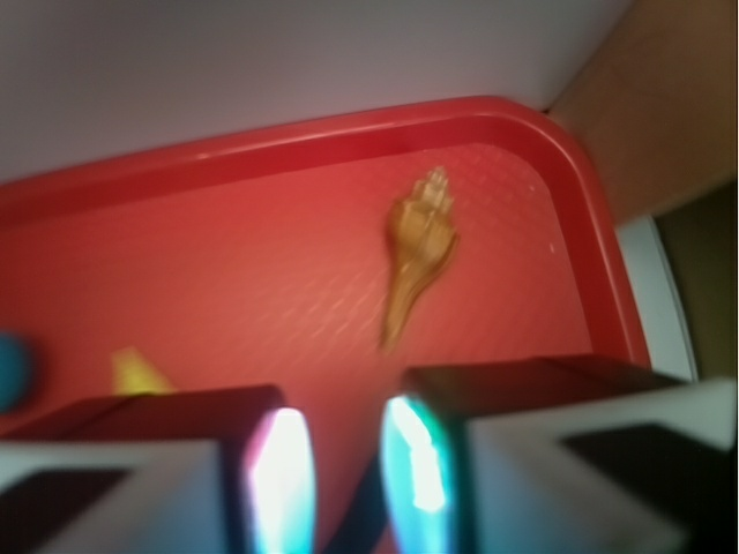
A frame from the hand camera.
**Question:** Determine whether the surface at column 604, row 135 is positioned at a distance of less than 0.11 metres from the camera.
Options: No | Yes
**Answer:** No

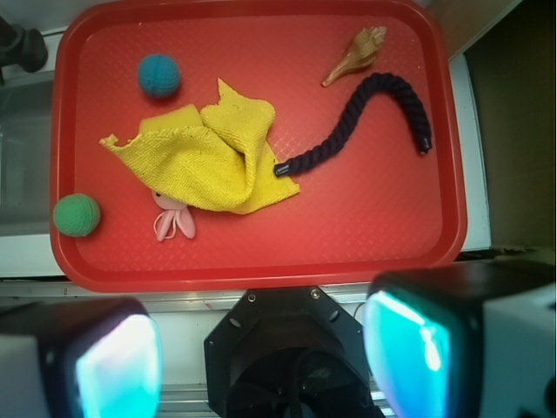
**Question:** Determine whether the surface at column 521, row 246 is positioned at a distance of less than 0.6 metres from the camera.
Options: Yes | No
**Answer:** Yes

